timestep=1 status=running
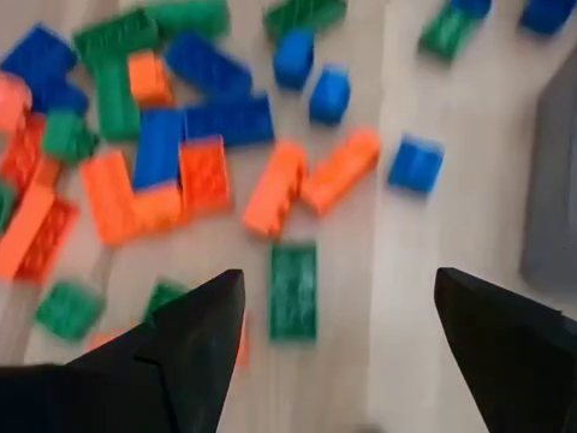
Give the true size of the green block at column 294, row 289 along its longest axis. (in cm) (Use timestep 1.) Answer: 6.4 cm
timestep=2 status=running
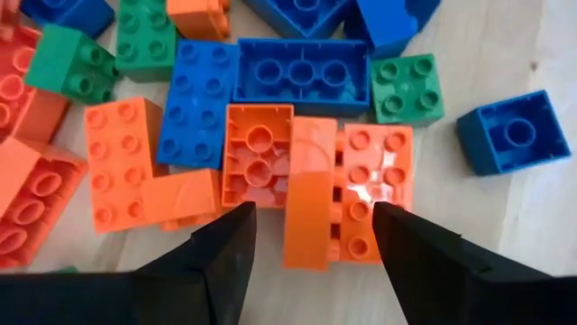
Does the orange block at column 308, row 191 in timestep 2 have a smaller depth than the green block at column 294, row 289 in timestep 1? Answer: yep
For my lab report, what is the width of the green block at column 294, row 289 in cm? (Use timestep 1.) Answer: 3.1 cm
